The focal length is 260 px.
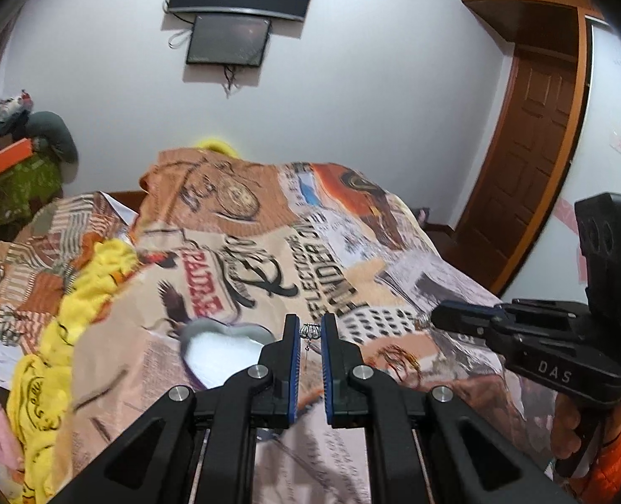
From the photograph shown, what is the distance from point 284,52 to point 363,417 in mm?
1527

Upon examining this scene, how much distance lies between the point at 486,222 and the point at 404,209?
152.7 cm

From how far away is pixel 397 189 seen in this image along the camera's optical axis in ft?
6.052

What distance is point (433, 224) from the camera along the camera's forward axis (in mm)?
2188

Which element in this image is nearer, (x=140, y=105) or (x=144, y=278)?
(x=144, y=278)

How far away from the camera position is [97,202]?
2.266ft

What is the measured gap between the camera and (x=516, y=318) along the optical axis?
13.7 cm

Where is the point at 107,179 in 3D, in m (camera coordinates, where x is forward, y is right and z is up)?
(1.154, -1.223, 0.448)

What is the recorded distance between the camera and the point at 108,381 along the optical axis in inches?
7.36

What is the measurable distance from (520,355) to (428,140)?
1.949 meters

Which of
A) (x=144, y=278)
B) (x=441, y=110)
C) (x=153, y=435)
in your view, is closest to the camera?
(x=153, y=435)

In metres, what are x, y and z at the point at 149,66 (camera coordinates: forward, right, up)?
(0.888, -0.847, 0.988)

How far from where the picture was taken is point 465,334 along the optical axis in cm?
13.8

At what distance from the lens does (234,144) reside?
133.2cm

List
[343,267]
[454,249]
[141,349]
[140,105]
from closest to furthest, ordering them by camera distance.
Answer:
[141,349] → [343,267] → [140,105] → [454,249]

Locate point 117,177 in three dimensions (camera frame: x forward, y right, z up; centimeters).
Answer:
(117.7, -115.2, 45.6)

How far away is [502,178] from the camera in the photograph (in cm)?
160.2

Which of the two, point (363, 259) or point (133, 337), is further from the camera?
point (363, 259)

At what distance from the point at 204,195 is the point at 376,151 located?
1.363m

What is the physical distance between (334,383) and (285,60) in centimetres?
150.6

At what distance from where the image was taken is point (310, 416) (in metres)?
0.187

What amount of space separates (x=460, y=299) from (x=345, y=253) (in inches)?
8.89

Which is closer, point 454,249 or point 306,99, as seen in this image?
point 306,99
